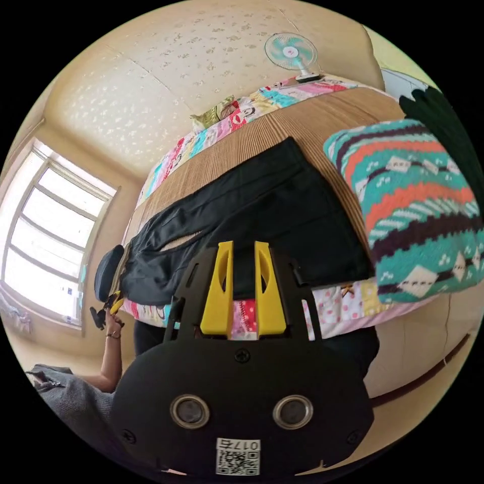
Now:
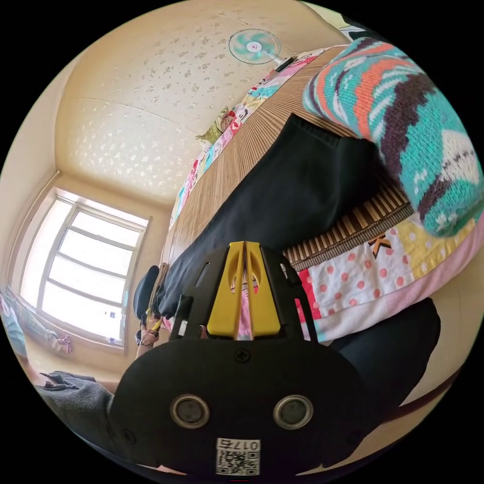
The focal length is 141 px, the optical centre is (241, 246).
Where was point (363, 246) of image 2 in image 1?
[336, 288]
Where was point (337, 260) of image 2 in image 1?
[317, 293]
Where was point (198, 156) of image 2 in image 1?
[186, 135]
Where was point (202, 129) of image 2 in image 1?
[199, 109]
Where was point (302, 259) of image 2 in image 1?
hidden
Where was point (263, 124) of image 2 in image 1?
[270, 132]
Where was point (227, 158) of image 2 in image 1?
[221, 150]
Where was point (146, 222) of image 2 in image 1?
[114, 191]
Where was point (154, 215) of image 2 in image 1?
[123, 185]
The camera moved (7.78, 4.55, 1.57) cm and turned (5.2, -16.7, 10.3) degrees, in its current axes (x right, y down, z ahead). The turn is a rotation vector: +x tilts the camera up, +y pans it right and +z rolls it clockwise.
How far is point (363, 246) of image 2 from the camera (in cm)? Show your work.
Match in image 1: (336, 288)
Lens distortion: too large to triangulate
Estimated depth ≈ 10.7 cm
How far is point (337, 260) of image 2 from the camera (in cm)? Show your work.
Match in image 1: (317, 293)
Lens distortion: too large to triangulate
Estimated depth ≈ 12.5 cm
